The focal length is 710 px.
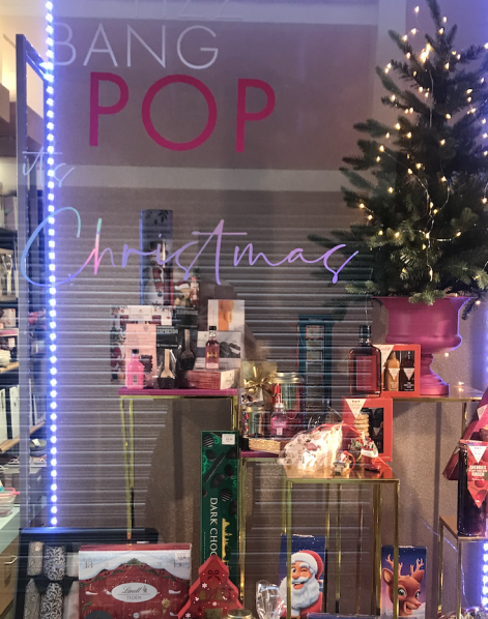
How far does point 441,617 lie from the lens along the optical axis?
2179 mm

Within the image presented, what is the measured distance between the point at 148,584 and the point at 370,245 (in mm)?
1181

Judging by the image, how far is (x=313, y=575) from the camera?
2.14 meters

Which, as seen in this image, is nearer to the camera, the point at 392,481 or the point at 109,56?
the point at 392,481

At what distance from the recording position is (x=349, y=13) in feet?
7.34

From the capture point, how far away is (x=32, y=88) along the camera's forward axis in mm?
2208

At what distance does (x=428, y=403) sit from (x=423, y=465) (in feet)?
0.70

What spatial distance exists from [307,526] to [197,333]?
72 centimetres

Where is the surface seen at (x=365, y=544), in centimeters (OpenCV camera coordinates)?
(40, 78, 228)

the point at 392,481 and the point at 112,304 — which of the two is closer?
the point at 392,481

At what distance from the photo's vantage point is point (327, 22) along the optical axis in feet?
7.34

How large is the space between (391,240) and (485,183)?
334mm

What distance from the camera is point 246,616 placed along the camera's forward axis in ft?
6.20

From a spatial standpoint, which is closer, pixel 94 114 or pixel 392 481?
pixel 392 481

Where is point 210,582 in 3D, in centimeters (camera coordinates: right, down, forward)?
(-10, 80, 203)

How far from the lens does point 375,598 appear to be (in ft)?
6.83

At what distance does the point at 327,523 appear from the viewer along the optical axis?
2.24 metres

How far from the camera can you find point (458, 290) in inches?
80.9

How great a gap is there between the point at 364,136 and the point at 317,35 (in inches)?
13.4

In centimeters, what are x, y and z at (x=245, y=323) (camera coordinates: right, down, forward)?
(0, 5, 220)

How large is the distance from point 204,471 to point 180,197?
85 cm
